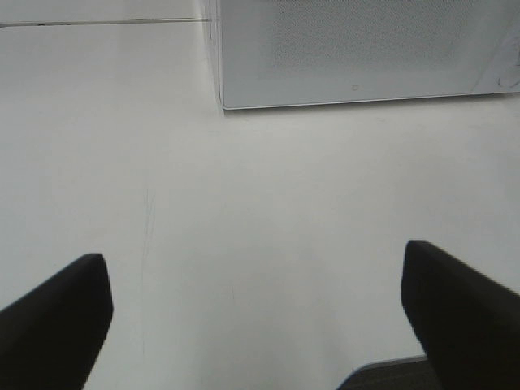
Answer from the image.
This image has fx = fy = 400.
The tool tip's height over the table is 9.8 inches.
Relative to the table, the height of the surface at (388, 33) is 4.6 inches.
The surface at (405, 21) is 5.1 inches above the table.
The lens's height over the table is 14.2 inches.
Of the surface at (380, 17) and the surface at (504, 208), the surface at (380, 17) is higher.
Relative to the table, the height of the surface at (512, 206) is 0.0 inches.
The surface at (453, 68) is 2.5 inches above the table.
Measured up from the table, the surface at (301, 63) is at 3.2 inches.
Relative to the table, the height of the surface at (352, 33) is 4.6 inches.
